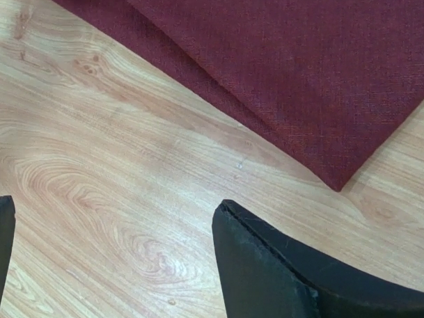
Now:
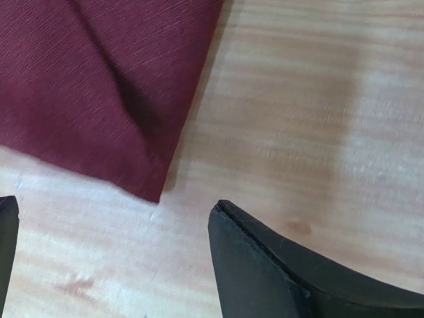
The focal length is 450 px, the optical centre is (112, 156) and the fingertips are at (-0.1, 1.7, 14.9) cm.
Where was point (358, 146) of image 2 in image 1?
out of view
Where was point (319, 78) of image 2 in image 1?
out of view
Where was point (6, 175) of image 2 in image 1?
[231, 156]
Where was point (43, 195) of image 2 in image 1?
[258, 178]
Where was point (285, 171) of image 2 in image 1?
out of view
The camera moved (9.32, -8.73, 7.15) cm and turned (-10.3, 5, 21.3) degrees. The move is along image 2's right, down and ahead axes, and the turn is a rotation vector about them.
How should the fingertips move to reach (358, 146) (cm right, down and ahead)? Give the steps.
Match in image 1: out of view, so can't triangulate
Estimated depth ~ 16.4 cm
Right of the camera = (x - centre x) * depth / focal length = (358 - 112) * 16.4 / 450 = 9.0 cm
Down from the camera = (y - centre y) * depth / focal length = (146 - 156) * 16.4 / 450 = -0.4 cm
Offset = (right, down, depth) - fingertips = (9.0, -0.4, 16.4) - (-0.1, 1.7, 14.9) = (9.1, -2.1, 1.5) cm
Is that point where the fingertips would close? no
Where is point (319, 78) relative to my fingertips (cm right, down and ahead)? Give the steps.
Match in image 1: out of view, so can't triangulate
Estimated depth ~ 16.4 cm
Right of the camera = (x - centre x) * depth / focal length = (319 - 112) * 16.4 / 450 = 7.5 cm
Down from the camera = (y - centre y) * depth / focal length = (78 - 156) * 16.4 / 450 = -2.8 cm
Offset = (right, down, depth) - fingertips = (7.5, -2.8, 16.4) - (-0.1, 1.7, 14.9) = (7.6, -4.5, 1.5) cm
Is that point where the fingertips would close? no
